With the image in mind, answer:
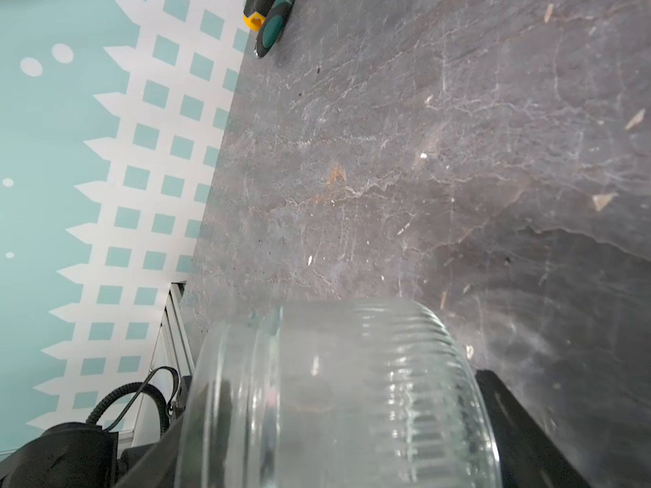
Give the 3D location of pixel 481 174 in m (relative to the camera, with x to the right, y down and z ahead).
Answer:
(0.066, -0.027, 0.131)

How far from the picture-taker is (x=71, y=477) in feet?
0.813

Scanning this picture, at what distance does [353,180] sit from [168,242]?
0.450 meters

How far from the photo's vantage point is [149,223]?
1.753 ft

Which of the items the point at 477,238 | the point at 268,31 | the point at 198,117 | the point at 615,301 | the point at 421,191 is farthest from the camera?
the point at 198,117

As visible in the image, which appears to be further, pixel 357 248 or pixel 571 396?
pixel 357 248

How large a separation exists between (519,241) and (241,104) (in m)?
0.389

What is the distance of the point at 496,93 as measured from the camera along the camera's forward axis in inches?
5.10

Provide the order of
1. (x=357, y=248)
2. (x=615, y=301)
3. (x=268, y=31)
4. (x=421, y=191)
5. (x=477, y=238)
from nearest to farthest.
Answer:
1. (x=615, y=301)
2. (x=477, y=238)
3. (x=421, y=191)
4. (x=357, y=248)
5. (x=268, y=31)

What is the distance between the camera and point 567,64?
4.25 inches

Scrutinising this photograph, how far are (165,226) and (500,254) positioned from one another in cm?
53.8

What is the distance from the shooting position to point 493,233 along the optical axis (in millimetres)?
125

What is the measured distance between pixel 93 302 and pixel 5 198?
0.173m

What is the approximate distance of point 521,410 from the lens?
78 millimetres

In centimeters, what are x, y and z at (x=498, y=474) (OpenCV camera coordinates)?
(3.7, 4.6, 7.1)

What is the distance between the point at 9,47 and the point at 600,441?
0.613 m

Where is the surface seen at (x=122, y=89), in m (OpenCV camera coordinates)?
(-0.284, -0.204, 0.461)

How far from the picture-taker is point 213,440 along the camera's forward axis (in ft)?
0.228

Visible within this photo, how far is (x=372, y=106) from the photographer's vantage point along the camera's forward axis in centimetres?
19.7

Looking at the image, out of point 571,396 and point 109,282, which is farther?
point 109,282

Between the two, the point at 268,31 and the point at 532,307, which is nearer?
the point at 532,307

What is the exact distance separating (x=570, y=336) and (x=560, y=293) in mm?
13

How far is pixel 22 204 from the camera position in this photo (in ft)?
1.478
